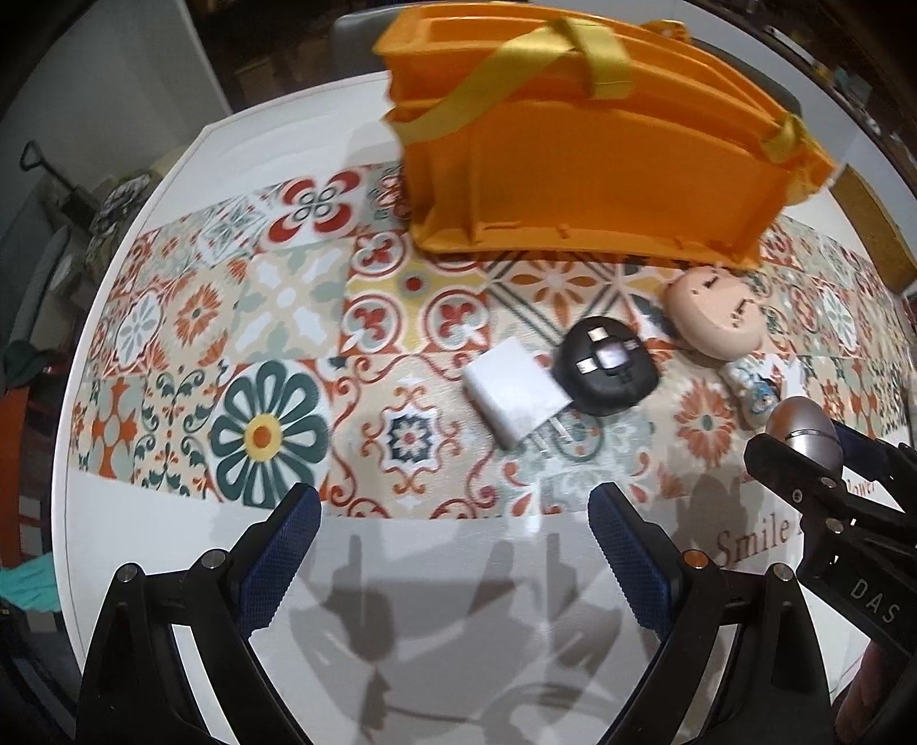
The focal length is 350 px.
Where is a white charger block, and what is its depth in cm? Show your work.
Position in the image: (510, 389)
Opposite edges: (482, 354), (539, 426)
Size in the image = sqrt((539 - 482)^2 + (426 - 354)^2) = 92 px
Physical size: about 4.5 cm
Depth = focal length * physical size / size in the image = 350 * 4.5 / 92 = 17.1 cm
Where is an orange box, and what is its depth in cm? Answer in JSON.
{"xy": [682, 164], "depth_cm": 13.7}
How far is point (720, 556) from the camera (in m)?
0.152
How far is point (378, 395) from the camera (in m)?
0.195
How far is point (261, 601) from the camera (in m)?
0.066
